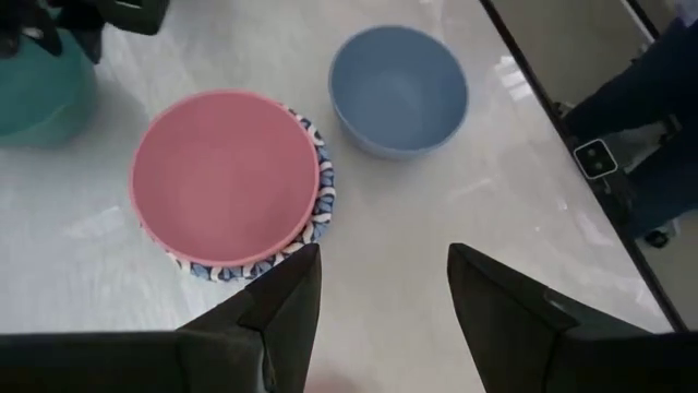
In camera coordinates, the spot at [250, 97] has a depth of 315 mm.
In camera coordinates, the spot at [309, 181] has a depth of 319 mm.
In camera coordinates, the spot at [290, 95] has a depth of 431 mm.
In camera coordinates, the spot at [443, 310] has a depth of 381 mm.
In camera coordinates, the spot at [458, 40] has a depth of 494 mm.
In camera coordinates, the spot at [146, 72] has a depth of 412 mm.
